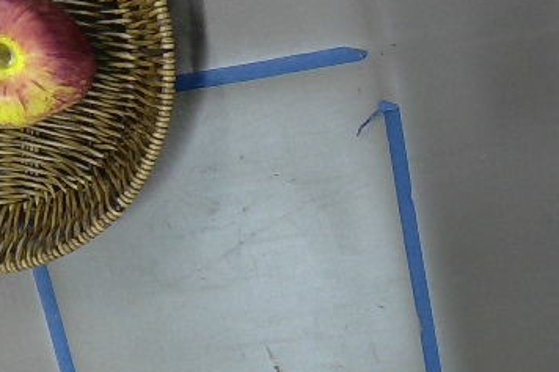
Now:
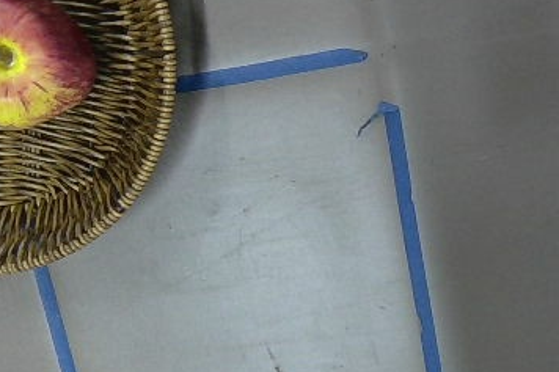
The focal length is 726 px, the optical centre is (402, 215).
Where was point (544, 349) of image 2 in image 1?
[544, 348]
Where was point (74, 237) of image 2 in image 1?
[73, 236]
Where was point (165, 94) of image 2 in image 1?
[164, 93]
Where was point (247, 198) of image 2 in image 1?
[246, 197]
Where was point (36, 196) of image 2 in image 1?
[35, 195]
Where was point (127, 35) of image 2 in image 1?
[126, 33]
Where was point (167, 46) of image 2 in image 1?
[166, 44]
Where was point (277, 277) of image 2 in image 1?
[276, 276]
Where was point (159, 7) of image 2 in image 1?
[158, 5]
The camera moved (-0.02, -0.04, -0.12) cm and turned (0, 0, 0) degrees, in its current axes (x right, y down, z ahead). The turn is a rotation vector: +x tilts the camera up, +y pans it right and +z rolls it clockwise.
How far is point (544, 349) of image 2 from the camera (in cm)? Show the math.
Same point in image 1: (544, 348)
Lens distortion: small
Corrected for the turn = (544, 348) rotated by (0, 0, 0) degrees = (544, 348)
Shift in y = 348 − 349 = -1 px, too small to triangulate
Depth by eye ≈ 46.5 cm
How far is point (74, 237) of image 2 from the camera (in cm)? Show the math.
Same point in image 1: (73, 236)
Lens distortion: small
Corrected for the turn = (73, 236) rotated by (0, 0, 0) degrees = (73, 236)
Shift in x = 73 − 74 = -1 px, too small to triangulate
Depth by eye ≈ 42.5 cm
